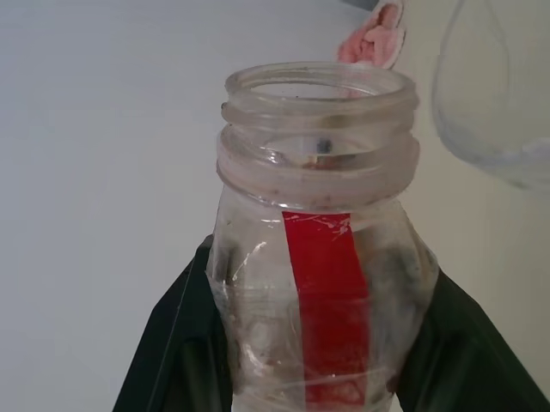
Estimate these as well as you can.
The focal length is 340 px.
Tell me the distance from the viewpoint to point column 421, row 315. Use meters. It's about 0.065 m away.
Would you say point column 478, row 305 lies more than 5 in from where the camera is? no
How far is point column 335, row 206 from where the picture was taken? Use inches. Around 2.6 in.
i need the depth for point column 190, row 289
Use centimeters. The depth is 6.8 cm.
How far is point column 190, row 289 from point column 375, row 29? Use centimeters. Close to 61.4 cm.
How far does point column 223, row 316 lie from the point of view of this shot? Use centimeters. Approximately 6.4 cm.
